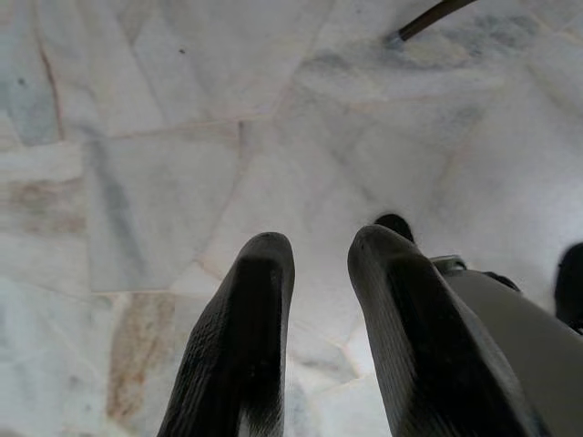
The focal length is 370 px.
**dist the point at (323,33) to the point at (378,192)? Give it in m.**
0.31

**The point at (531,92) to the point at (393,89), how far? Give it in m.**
0.22

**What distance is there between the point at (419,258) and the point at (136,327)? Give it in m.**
0.80

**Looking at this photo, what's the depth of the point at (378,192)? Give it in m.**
0.66

